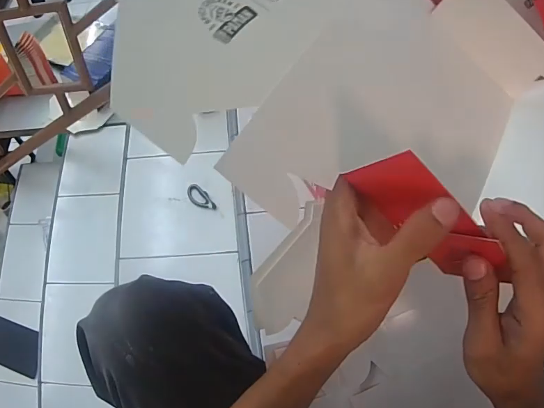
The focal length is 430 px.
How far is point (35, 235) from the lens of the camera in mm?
1326

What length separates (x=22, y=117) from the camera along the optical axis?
1347 mm

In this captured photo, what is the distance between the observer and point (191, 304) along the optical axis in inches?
12.59

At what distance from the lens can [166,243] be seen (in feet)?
3.337

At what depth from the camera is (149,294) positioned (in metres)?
0.309

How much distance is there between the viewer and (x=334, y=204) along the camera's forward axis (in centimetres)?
24.0

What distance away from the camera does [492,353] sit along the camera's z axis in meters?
0.219

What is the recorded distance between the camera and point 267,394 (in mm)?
255

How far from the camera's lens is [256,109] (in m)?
0.230
